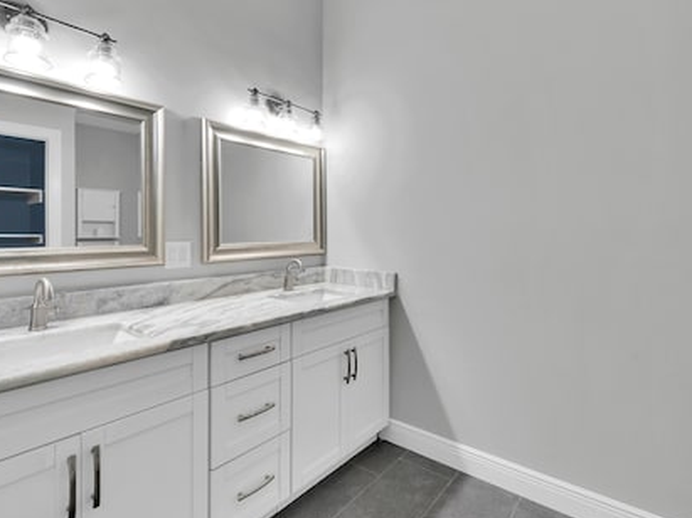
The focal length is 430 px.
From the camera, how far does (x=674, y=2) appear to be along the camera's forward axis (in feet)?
4.89

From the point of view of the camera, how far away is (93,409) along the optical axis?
117 cm

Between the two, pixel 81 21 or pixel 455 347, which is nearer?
pixel 81 21

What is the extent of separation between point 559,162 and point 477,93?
1.67 feet

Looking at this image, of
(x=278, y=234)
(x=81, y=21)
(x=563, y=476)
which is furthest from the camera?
(x=278, y=234)

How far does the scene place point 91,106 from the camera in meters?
1.55

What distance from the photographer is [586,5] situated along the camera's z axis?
1.67 metres

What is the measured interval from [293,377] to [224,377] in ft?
1.12

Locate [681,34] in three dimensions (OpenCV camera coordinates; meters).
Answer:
(1.24, -0.83, 1.49)

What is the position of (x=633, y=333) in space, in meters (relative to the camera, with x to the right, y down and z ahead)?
(1.14, 0.29, 1.69)

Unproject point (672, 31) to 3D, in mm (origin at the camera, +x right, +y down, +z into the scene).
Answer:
(1221, -855, 1503)

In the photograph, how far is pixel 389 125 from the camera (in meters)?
2.25

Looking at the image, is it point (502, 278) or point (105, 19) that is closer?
point (105, 19)

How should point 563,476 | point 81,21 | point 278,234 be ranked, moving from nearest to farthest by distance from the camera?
point 81,21 < point 563,476 < point 278,234

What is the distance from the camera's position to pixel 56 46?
4.78 ft

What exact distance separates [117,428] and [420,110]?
6.02ft

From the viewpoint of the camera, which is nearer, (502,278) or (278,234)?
(502,278)

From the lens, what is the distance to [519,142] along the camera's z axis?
1.87 metres

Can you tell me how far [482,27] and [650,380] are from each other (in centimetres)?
168

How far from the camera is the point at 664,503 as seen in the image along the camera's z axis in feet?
5.50

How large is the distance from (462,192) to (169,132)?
1.36m

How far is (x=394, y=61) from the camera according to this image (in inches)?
87.0

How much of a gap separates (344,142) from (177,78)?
37.9 inches
